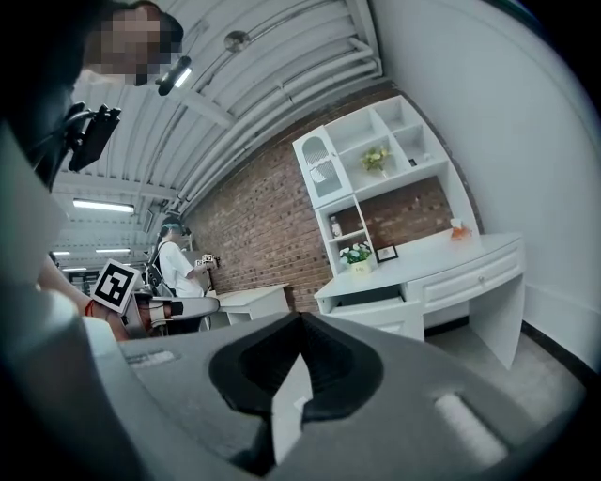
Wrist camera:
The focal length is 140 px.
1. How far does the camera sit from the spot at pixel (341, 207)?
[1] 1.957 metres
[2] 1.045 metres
[2] 1.045 metres
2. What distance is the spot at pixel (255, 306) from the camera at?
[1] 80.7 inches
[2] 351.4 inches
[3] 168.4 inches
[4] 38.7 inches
[4] 38.7 inches
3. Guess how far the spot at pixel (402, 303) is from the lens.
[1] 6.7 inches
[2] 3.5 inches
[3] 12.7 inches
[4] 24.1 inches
[3] 12.7 inches
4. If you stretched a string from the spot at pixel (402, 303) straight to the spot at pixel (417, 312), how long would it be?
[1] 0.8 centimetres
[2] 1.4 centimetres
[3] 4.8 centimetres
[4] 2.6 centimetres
[3] 4.8 centimetres
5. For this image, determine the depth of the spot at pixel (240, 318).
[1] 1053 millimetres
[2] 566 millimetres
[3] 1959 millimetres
[1] 1053 millimetres
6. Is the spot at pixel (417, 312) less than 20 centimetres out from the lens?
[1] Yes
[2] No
[2] No
